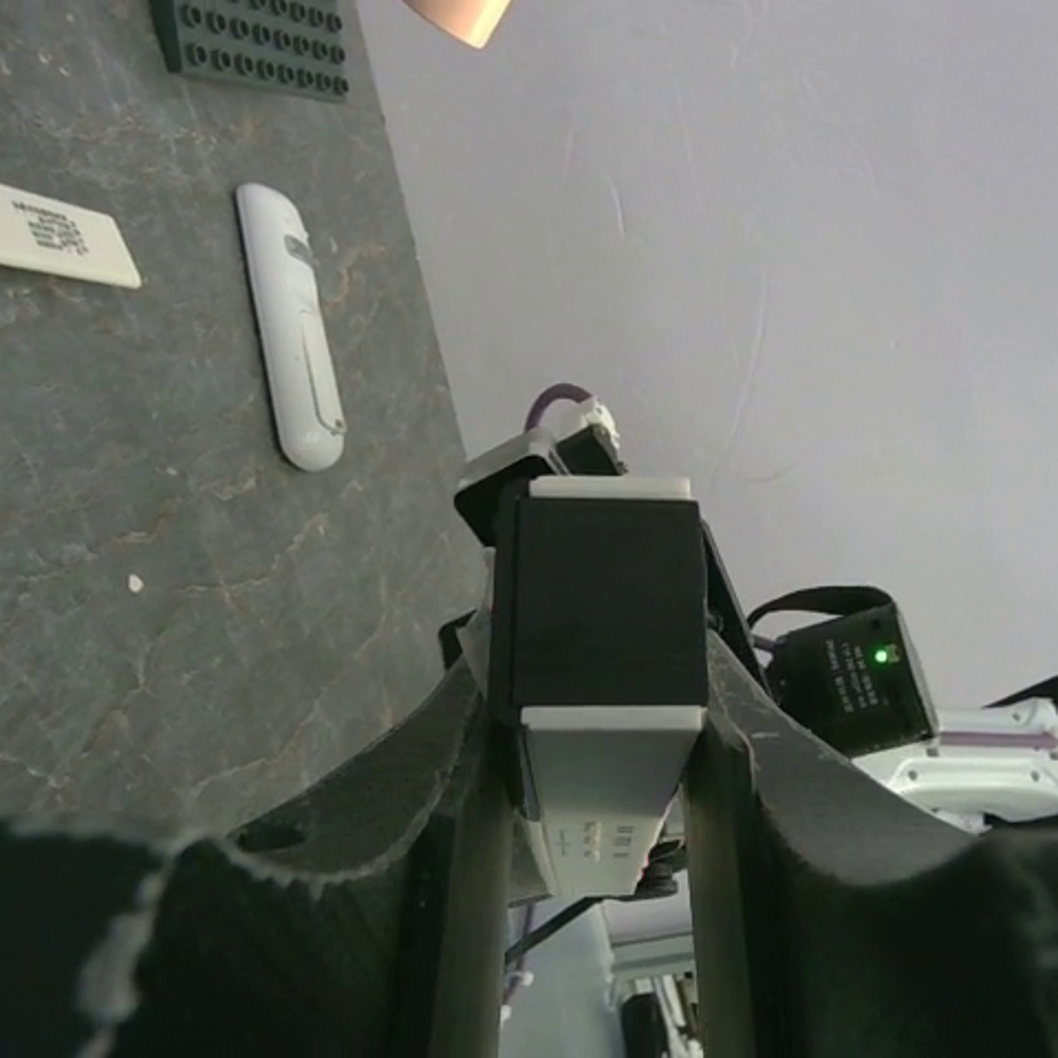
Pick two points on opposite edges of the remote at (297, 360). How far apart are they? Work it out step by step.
Actual span ≈ 14.3 cm
Opposite edges: (263, 187), (319, 470)
Span in pixels = √((319 − 263)² + (470 − 187)²) = 288 px
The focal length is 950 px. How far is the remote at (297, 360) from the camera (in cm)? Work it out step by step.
Distance from the camera = focal length × actual span ÷ span in pixels = 950 × 14.3 ÷ 288 = 47.2 cm
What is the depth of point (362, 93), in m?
0.719
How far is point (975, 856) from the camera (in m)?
0.037
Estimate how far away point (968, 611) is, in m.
0.821
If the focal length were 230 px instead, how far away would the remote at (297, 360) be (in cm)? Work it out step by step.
Distance from the camera = focal length × actual span ÷ span in pixels = 230 × 14.3 ÷ 288 = 11.4 cm
